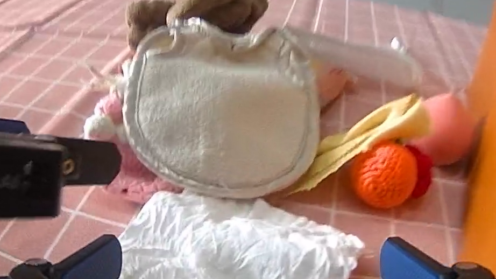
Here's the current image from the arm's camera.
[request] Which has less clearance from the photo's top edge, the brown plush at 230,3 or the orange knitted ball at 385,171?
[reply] The brown plush.
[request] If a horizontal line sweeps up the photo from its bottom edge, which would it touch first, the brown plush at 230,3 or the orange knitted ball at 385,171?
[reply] The orange knitted ball.
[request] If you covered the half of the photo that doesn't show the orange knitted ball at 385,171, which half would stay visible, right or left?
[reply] Right.
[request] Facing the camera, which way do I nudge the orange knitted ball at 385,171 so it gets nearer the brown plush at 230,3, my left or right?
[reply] Right.
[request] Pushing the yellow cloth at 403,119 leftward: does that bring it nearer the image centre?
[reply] Yes.
